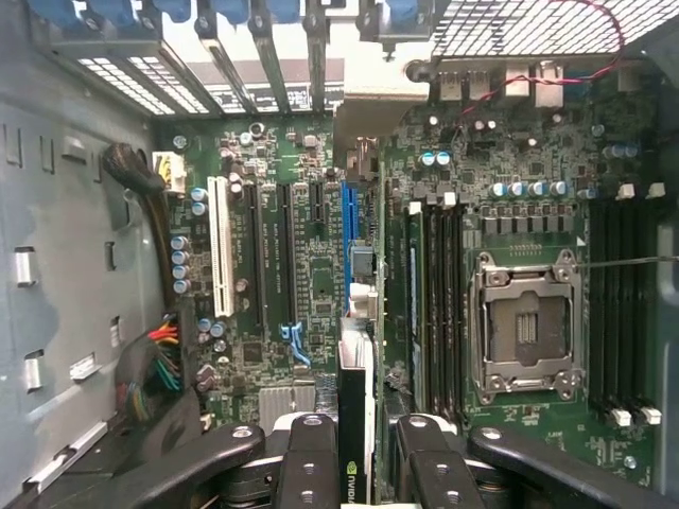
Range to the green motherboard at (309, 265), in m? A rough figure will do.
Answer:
0.27 m.
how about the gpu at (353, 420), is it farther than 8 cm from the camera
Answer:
Yes.
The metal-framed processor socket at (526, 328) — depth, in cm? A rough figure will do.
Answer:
28 cm.
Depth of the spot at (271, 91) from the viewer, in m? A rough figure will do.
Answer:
0.22 m.
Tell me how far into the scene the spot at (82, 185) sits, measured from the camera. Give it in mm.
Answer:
186 mm.
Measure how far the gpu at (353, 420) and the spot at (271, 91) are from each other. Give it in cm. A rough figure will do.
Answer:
17 cm.
